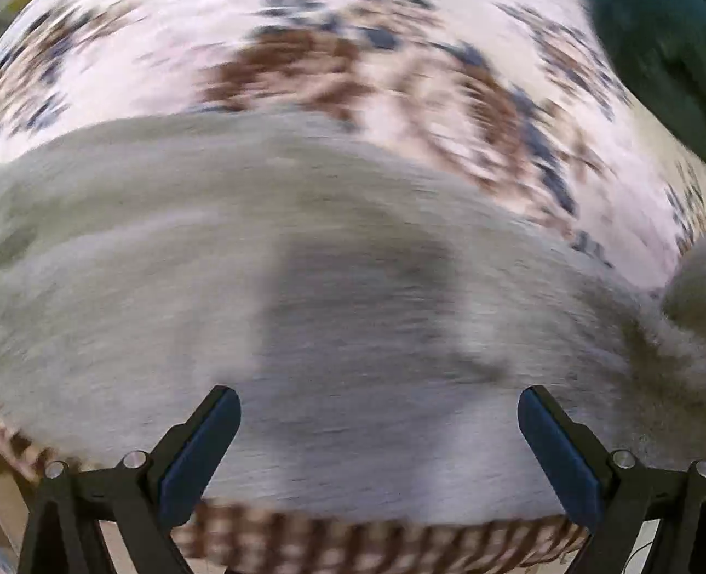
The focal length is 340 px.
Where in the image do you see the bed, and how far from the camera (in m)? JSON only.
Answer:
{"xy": [376, 27], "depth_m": 0.243}

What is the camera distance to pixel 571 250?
23.9 cm

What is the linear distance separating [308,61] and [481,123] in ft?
0.501

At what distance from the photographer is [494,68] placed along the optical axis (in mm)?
261

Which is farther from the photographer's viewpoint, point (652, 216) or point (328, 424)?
point (652, 216)

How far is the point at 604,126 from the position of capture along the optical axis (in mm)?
274

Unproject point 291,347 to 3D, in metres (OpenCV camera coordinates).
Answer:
(-0.036, 0.036, 0.194)

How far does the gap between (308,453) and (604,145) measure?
40.9cm

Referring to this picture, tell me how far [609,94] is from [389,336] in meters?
0.431

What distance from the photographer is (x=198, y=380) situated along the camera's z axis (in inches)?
7.11

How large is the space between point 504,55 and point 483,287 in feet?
0.858

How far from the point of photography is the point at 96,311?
17.5cm

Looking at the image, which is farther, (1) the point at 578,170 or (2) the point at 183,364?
(1) the point at 578,170

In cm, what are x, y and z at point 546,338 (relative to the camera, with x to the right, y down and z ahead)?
(14.8, 4.0, 22.5)

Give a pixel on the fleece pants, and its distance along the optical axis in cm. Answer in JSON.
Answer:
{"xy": [354, 268], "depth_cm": 20.9}

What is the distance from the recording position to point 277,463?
184 mm

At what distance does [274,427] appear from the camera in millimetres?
186

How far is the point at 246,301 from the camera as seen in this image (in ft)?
0.634
